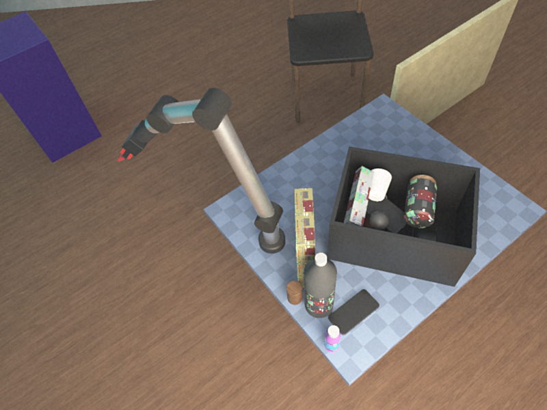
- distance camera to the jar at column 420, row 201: 1.4 m
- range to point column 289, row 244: 1.5 m
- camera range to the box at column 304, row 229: 1.2 m
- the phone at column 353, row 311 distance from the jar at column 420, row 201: 0.4 m
